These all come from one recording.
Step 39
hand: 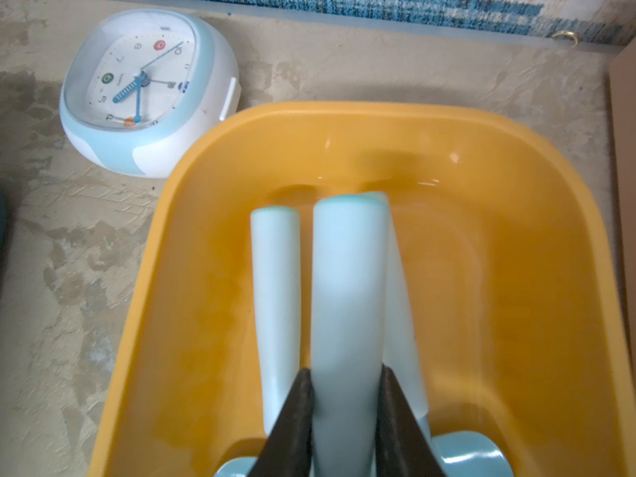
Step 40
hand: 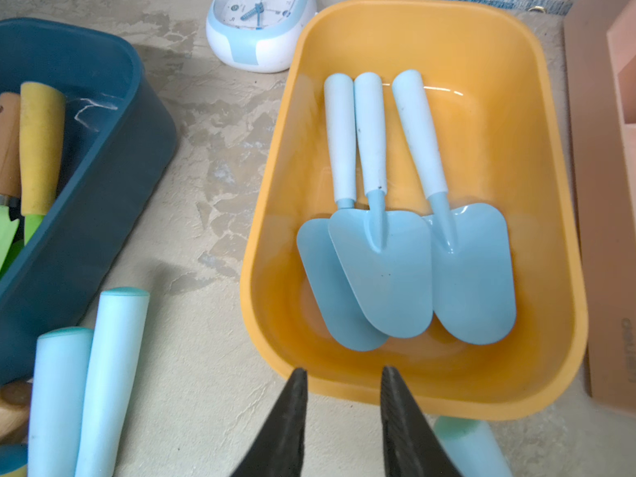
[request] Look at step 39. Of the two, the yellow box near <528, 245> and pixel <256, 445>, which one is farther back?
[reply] pixel <256, 445>
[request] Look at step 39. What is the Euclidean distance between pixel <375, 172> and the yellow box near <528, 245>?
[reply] 0.080 meters
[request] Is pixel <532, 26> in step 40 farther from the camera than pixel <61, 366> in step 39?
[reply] yes
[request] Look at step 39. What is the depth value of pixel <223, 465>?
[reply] 0.140 meters
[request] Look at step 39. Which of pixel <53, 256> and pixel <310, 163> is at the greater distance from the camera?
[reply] pixel <53, 256>
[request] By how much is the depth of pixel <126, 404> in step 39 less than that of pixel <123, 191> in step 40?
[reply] 0.116 meters
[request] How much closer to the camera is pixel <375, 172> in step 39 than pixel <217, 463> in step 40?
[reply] 0.029 meters
